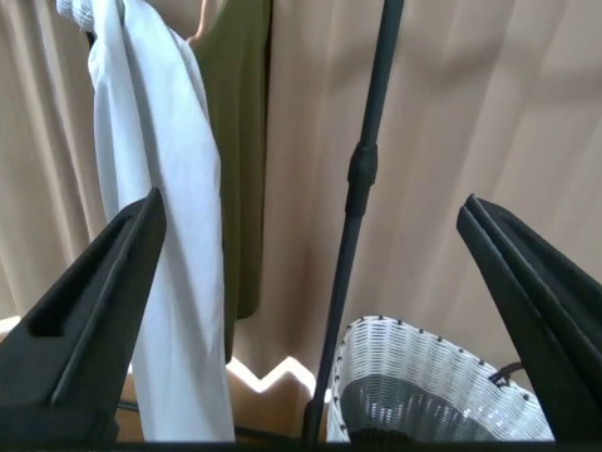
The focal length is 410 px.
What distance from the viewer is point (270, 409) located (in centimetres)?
106.0

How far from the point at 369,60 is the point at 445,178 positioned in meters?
0.297

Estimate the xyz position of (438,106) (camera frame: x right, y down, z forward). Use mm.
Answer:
(247, -216, 745)

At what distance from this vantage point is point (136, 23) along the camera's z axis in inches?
11.63

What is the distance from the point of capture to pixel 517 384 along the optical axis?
73.5 cm

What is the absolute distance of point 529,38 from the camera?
0.675m

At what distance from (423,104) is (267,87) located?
0.282m

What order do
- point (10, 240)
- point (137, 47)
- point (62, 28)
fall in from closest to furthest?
point (137, 47)
point (62, 28)
point (10, 240)

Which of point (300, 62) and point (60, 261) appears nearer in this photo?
point (300, 62)

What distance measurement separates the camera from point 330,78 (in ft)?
2.332

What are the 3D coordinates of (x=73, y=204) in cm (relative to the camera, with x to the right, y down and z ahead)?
(-50.7, -4.9, 88.7)

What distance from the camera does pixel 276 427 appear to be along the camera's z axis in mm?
1031

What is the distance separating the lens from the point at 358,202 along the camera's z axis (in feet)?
1.714

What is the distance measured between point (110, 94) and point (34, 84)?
0.574 metres

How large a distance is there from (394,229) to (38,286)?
0.938 m

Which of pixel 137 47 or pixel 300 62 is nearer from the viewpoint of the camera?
pixel 137 47

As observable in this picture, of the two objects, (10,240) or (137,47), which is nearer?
(137,47)

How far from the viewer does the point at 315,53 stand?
684mm

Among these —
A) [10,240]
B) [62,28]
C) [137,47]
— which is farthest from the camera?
[10,240]

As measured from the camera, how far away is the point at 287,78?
721 mm

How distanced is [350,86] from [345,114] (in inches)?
2.13

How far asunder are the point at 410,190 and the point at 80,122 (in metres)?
0.677

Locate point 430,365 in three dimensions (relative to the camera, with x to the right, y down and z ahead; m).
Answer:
(0.262, 0.283, 0.833)
